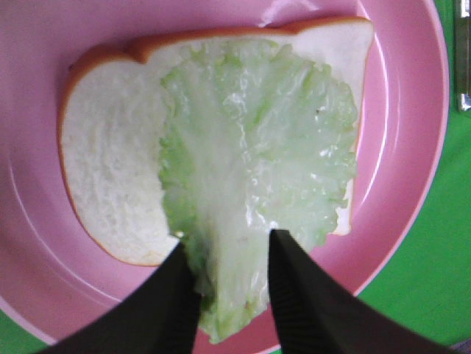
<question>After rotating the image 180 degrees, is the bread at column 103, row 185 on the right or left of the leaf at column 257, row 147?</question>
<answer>Right</answer>
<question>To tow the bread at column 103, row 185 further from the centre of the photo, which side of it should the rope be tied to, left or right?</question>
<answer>Left</answer>
